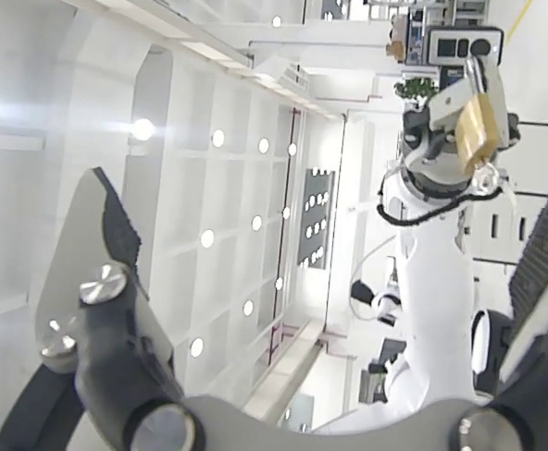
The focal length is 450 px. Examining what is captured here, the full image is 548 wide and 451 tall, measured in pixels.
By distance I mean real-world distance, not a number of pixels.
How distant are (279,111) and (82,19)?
130.66 inches

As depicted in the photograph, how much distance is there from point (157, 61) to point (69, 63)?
3.157 ft

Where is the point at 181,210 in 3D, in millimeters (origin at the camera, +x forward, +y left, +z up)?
(4788, 944, 177)

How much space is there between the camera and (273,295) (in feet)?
22.409

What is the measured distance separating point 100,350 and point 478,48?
377 millimetres

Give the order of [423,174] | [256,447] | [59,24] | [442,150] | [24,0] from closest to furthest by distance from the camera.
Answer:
[256,447] < [442,150] < [423,174] < [24,0] < [59,24]

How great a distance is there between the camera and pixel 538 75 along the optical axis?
10.246ft

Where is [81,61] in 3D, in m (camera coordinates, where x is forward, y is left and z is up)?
(3.282, 1.454, 1.236)

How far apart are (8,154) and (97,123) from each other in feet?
2.234

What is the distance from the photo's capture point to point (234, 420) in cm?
6.7

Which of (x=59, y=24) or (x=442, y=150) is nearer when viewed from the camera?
(x=442, y=150)

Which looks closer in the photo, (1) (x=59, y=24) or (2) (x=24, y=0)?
(2) (x=24, y=0)

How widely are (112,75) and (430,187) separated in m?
3.679

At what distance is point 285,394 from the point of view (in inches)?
239.89

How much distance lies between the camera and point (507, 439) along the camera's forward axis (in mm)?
59

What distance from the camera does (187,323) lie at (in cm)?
514.7

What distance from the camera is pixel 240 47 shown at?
15.475 ft

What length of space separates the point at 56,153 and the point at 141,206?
3.360 feet

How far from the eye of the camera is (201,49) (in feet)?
13.342

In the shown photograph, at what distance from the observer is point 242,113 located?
17.878 feet

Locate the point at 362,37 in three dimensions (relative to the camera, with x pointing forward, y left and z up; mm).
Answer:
(4741, -1020, 2140)

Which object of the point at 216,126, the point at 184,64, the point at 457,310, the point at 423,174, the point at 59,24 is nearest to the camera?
the point at 423,174

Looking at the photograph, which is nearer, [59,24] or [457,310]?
[457,310]
